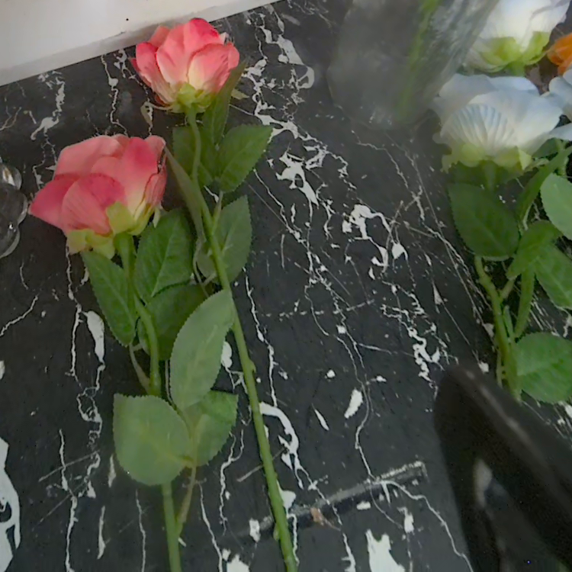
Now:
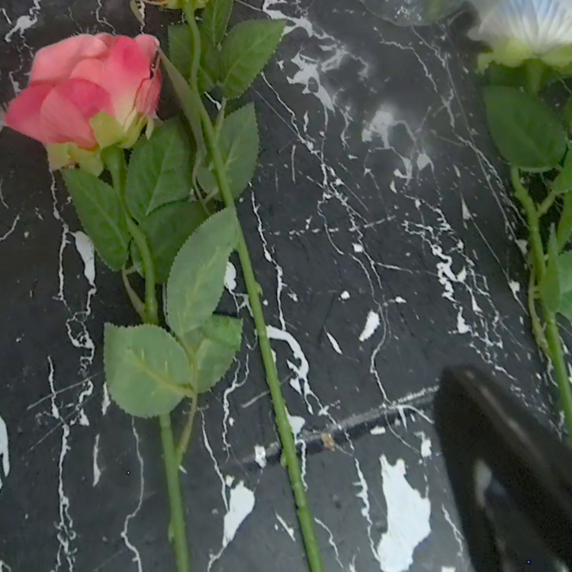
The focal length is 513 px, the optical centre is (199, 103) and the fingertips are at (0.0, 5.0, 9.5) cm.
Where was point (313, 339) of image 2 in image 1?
[302, 415]
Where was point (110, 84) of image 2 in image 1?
[124, 178]
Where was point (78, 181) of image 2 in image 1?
[95, 263]
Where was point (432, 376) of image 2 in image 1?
[411, 451]
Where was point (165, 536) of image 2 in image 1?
out of view
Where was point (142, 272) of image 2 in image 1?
[147, 349]
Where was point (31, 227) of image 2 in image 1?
[48, 307]
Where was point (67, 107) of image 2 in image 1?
[86, 198]
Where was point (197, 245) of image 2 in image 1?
[197, 323]
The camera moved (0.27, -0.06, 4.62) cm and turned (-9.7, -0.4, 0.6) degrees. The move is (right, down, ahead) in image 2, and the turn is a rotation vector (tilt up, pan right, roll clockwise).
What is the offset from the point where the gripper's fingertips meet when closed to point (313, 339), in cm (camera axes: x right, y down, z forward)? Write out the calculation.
In image 1: (302, 415)
Lens distortion: small, but non-square pixels can throw off triangulation
Depth by eye ≈ 25.6 cm
Right of the camera ≈ 5.7 cm
Down from the camera ≈ 11.1 cm
Offset = (right, down, depth) - fingertips = (5.7, 11.1, 25.6) - (0.0, 5.0, 9.5) = (5.7, 6.1, 16.1) cm
Is that point where the fingertips would close? no
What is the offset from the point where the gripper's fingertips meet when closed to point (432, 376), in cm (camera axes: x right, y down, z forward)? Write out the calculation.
In image 1: (411, 451)
Lens distortion: small, but non-square pixels can throw off triangulation
Depth by eye ≈ 25.1 cm
Right of the camera ≈ 11.4 cm
Down from the camera ≈ 12.5 cm
Offset = (right, down, depth) - fingertips = (11.4, 12.5, 25.1) - (0.0, 5.0, 9.5) = (11.4, 7.5, 15.6) cm
Is that point where the fingertips would close? no
